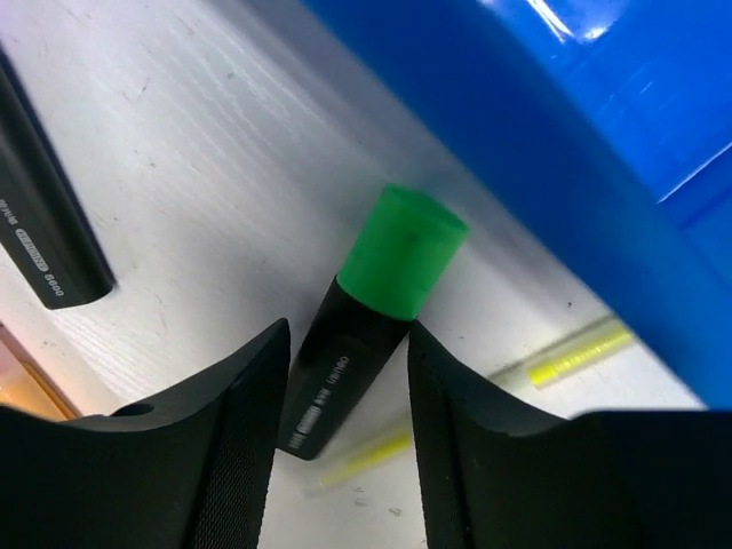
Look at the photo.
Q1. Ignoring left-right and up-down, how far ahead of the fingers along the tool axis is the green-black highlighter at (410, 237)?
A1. 0.5 centimeters

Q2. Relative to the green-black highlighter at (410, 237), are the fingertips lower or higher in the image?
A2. Lower

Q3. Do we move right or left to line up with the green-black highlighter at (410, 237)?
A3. Right

